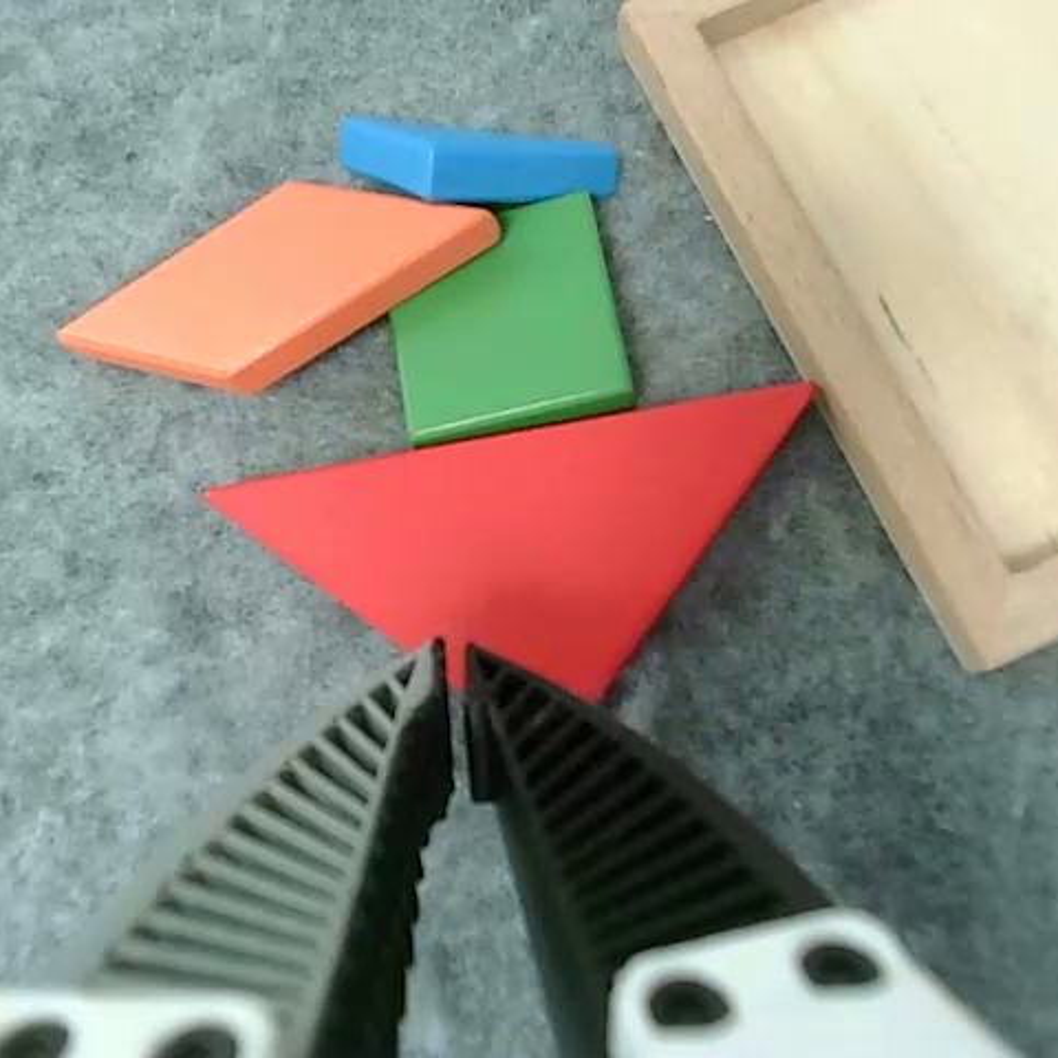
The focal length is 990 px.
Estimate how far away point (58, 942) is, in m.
0.15
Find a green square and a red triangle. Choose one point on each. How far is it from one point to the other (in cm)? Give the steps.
Green square: at (510, 347), depth ≈ 16.0 cm
Red triangle: at (534, 545), depth ≈ 14.8 cm
Difference across the image ≈ 3.2 cm
Depth difference = 16.0 - 14.8 = 1.2 cm
Distance = √(difference across the image² + depth difference²) = √(3.2² + 1.2²) = 3.4 cm
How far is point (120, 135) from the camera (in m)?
0.18
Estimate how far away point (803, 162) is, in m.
0.17
